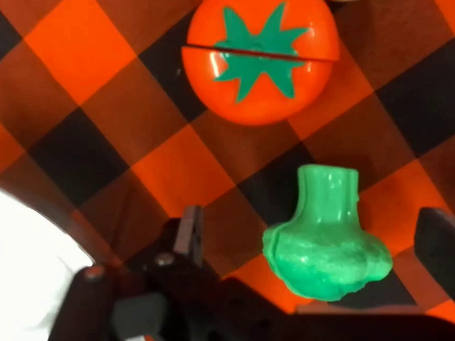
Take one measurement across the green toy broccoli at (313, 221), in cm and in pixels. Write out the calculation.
True span ≈ 5.3 cm
Endpoints: (297, 181), (343, 296)
Span in pixels = √((343 − 297)² + (296 − 181)²) = 124 px
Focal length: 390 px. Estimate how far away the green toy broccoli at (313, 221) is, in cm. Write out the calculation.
Depth = focal length × true span ÷ span in pixels = 390 × 5.3 ÷ 124 = 16.7 cm
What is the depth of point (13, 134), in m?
0.201
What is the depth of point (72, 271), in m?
0.138
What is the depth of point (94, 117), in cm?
19.5
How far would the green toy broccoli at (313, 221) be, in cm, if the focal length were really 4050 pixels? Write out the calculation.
Depth = focal length × true span ÷ span in pixels = 4050 × 5.3 ÷ 124 = 173.1 cm
